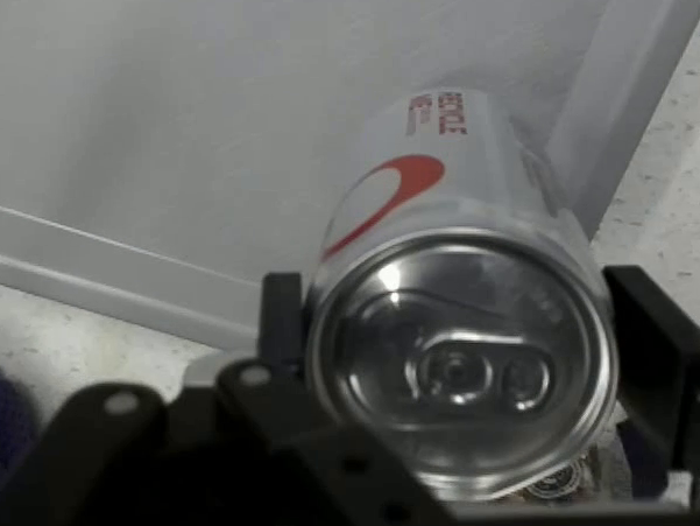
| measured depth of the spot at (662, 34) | 0.244 m. |
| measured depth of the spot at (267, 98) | 0.268 m. |
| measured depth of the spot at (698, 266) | 0.294 m. |
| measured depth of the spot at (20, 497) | 0.095 m. |
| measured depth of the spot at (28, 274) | 0.280 m. |
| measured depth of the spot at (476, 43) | 0.260 m. |
